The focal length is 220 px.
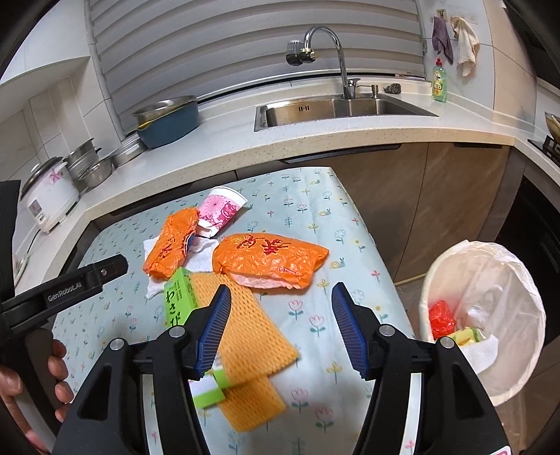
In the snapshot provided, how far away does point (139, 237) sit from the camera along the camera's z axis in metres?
0.401

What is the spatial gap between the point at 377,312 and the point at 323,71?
1018 millimetres

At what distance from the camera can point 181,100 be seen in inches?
27.59

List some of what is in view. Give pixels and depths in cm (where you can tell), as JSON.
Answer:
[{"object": "sink", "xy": [336, 109], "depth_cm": 78.8}, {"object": "white lined trash bin", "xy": [490, 266]}, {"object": "box", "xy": [179, 301], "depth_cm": 22.1}]

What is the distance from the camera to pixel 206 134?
612 millimetres

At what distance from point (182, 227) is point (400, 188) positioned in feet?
1.816

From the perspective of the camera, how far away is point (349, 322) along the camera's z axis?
85mm

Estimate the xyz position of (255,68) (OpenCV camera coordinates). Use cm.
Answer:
(-11.6, -74.6, 75.2)

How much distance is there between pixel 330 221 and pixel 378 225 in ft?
1.278

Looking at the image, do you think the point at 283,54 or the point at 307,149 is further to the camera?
the point at 283,54

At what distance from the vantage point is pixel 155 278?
29.6cm

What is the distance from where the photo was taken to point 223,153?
43.0 cm

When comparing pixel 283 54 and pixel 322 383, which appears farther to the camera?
pixel 283 54

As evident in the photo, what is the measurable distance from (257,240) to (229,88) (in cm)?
88.0

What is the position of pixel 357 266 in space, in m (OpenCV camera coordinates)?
(0.091, 0.037, 0.247)

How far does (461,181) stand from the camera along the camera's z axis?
526 mm

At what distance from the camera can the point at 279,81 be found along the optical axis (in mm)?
808

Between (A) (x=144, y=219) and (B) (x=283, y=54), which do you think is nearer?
(A) (x=144, y=219)
